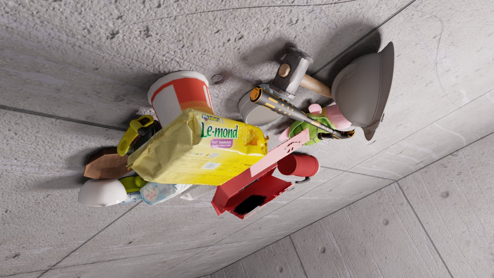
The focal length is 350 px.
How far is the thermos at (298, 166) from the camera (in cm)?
127.4
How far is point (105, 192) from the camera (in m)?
0.865
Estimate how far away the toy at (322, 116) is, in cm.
102.4
